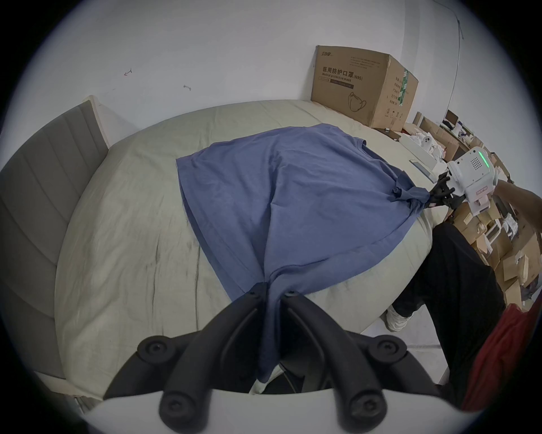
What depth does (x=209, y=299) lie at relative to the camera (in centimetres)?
18.4

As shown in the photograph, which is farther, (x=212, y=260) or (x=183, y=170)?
(x=183, y=170)

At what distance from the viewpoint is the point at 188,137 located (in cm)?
49.4

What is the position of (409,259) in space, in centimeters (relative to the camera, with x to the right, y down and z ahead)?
(26.2, 7.9, 22.4)

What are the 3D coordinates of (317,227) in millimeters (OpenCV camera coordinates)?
(72, 15, 243)

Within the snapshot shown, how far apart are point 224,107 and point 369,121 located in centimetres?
85.6

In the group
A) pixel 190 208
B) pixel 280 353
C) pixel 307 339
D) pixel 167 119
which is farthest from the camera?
pixel 167 119

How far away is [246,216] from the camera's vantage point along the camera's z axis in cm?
26.3

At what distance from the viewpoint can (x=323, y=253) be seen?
0.696 feet

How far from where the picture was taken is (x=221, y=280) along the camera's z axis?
19.9 cm

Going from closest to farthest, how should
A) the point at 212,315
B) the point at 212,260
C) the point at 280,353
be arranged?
the point at 280,353, the point at 212,315, the point at 212,260

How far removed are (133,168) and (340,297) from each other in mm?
640

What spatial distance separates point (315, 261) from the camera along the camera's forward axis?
201 mm

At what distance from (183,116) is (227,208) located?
2.712 ft

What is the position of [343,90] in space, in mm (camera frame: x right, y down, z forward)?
(476, -833, 762)

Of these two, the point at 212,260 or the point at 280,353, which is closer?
the point at 280,353

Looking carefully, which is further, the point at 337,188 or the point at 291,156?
the point at 291,156

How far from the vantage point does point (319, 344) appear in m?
0.051

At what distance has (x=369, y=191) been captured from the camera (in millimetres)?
298

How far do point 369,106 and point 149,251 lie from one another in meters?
1.145

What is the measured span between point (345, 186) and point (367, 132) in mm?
600

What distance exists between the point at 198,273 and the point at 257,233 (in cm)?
10.6

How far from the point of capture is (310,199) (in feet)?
0.920
